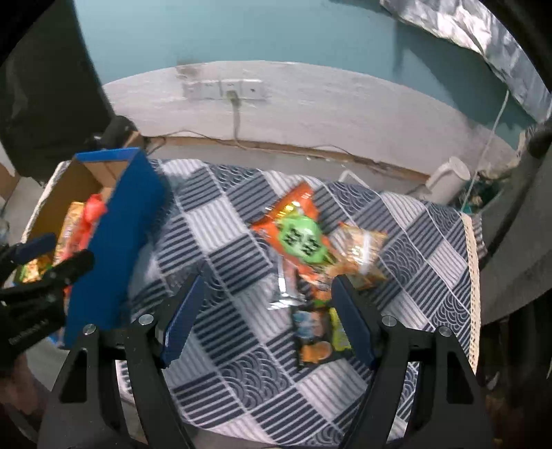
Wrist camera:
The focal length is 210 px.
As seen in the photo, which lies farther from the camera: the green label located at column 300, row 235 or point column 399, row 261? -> Point column 399, row 261
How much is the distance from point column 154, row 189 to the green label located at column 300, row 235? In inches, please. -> 10 inches
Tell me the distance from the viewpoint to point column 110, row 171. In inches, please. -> 13 inches
